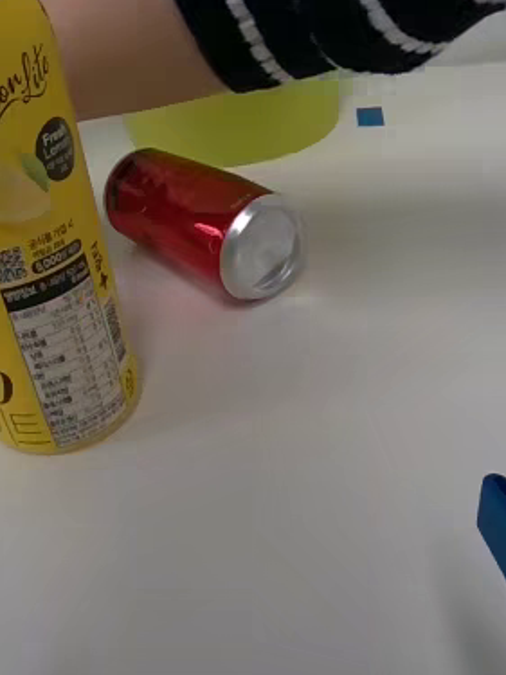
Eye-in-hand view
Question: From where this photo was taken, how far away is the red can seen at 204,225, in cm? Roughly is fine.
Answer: 32 centimeters.

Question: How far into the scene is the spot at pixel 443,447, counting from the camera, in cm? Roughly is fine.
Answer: 26 centimeters from the camera.

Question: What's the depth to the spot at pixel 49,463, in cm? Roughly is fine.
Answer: About 27 centimeters from the camera.

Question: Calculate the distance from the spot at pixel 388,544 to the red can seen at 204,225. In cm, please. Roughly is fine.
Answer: approx 16 centimeters

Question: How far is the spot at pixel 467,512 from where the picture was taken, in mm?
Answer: Its depth is about 237 millimeters.

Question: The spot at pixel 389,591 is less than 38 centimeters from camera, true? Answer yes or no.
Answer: yes

